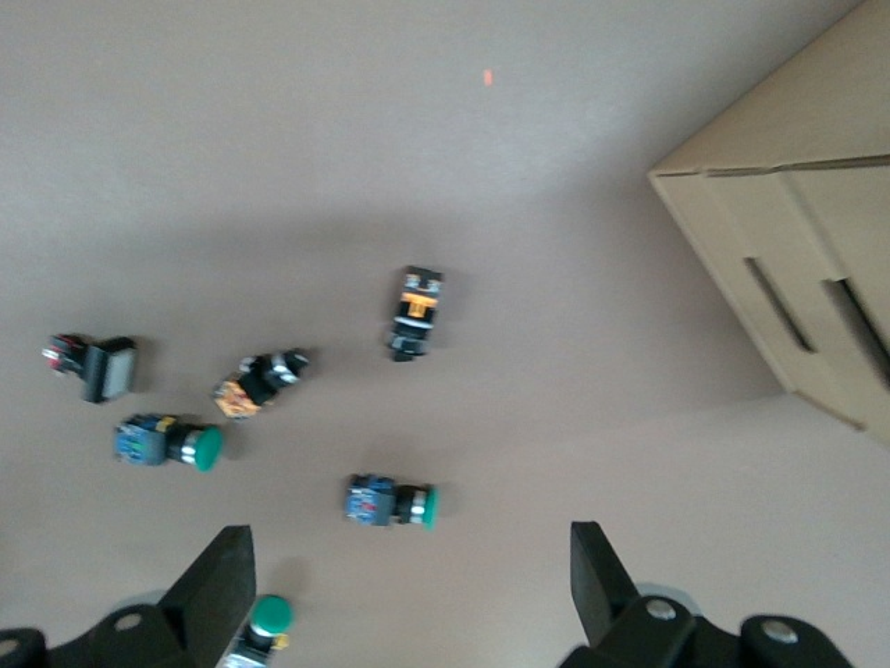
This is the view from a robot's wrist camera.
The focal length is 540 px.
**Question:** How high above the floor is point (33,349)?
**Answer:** Its height is 0 mm.

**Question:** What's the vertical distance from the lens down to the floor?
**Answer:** The camera is at 442 mm.

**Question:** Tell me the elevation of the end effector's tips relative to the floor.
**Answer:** The tips are 299 mm up.

